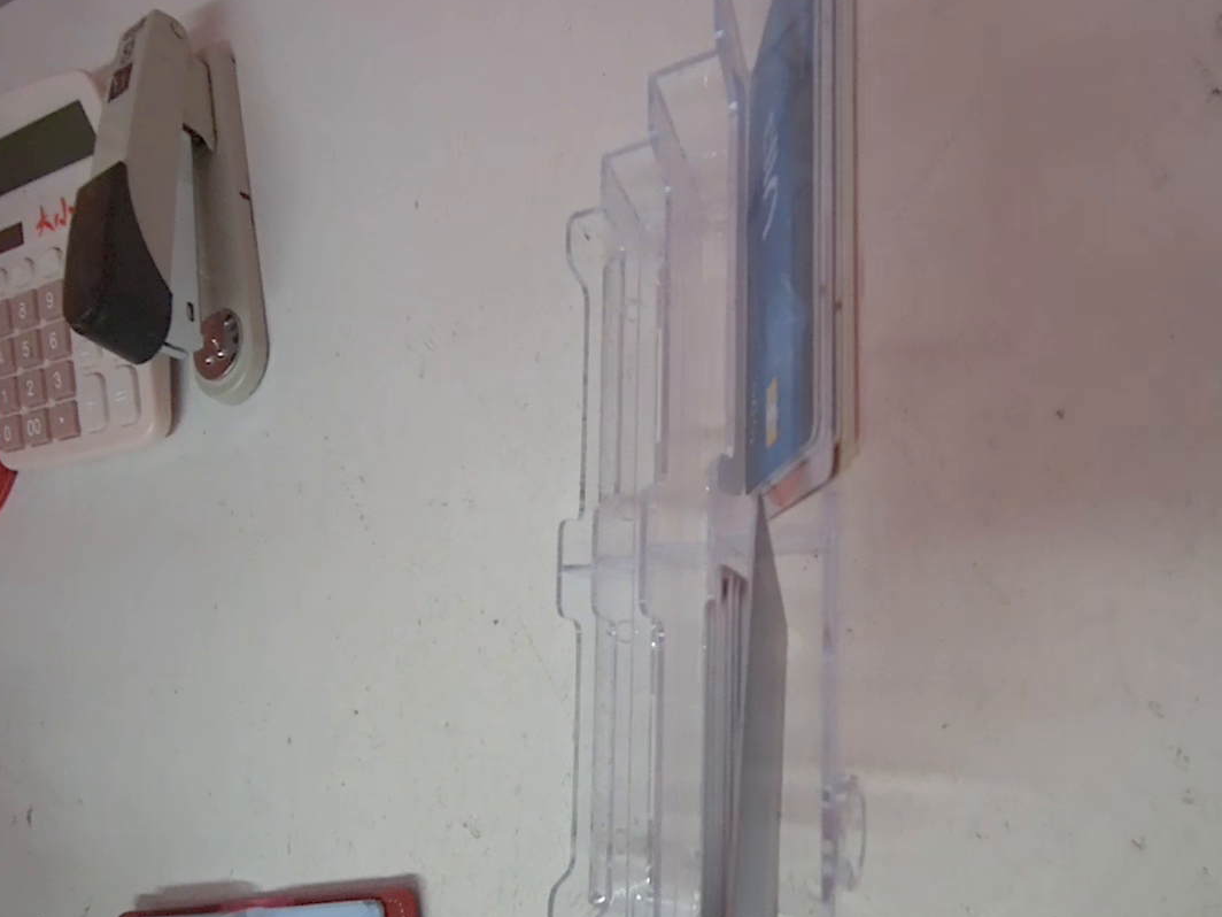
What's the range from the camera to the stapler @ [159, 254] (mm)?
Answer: Around 299 millimetres
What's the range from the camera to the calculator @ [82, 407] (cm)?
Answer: Around 34.7 centimetres
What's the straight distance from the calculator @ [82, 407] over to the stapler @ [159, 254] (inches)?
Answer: Around 3.8 inches
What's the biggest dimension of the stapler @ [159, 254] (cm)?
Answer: Around 13.6 centimetres
